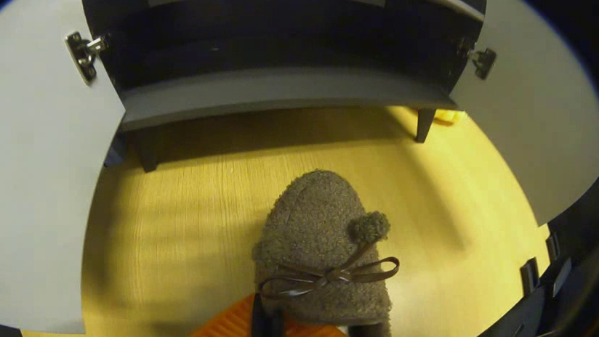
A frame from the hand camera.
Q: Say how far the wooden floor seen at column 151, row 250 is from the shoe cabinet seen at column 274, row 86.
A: About 266 millimeters
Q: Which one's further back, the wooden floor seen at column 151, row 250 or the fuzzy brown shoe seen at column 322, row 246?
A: The wooden floor
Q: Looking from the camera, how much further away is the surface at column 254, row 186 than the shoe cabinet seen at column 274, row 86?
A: About 45 millimeters
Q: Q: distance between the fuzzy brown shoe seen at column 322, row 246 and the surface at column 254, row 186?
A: About 183 millimeters
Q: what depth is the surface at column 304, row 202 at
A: About 156 millimeters
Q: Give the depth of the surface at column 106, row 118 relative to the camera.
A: About 161 millimeters
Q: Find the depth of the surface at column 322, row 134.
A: About 377 millimeters
